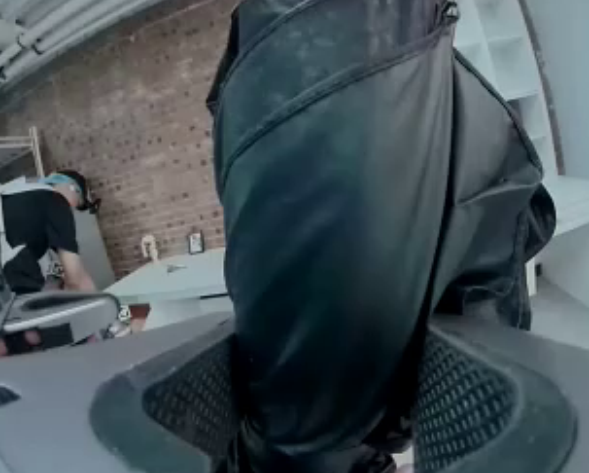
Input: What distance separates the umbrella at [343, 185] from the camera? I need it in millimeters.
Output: 78 mm
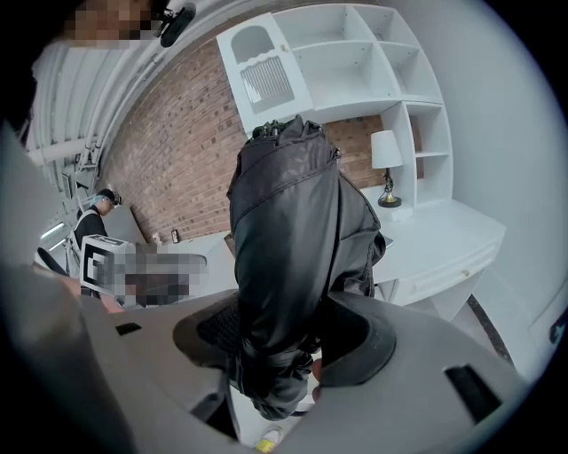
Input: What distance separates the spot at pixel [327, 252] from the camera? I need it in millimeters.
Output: 82 mm
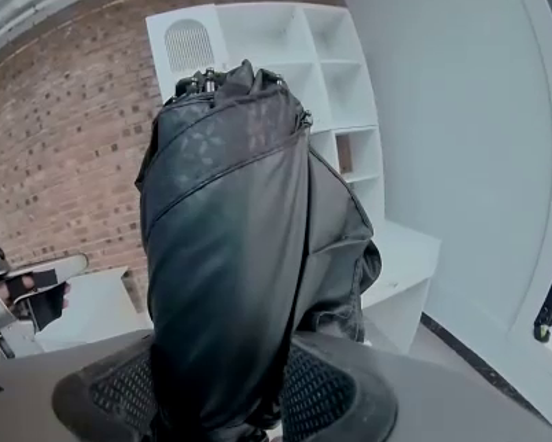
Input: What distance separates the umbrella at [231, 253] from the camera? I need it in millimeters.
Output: 73 mm
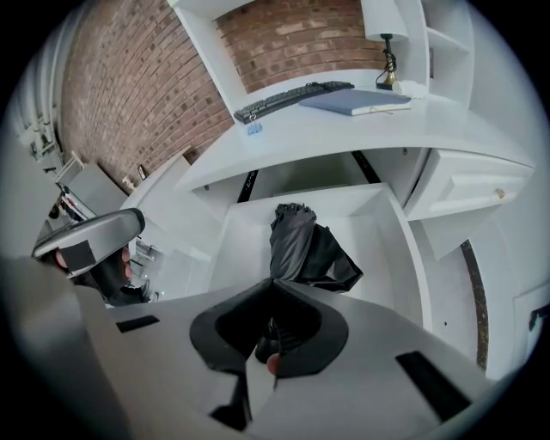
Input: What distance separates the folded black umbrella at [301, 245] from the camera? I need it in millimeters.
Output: 207 mm
